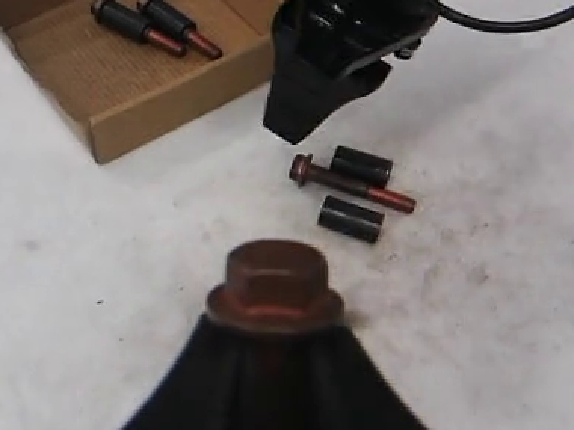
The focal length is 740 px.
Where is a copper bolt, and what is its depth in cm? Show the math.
Pixel: (304, 171)
Opposite edges: (292, 167), (415, 200)
Span in pixels = √((415 - 292)² + (200 - 167)²) = 127 px
Real span ≈ 7.2 cm
Distance from the camera = focal length × real span / span in pixels = 740 × 7.2 / 127 = 42.0 cm
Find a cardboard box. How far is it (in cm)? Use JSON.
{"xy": [68, 49], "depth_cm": 51.0}
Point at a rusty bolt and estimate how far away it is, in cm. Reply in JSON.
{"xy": [277, 291], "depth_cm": 10.5}
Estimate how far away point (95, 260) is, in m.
0.41
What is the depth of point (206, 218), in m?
0.42
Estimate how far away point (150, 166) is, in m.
0.45
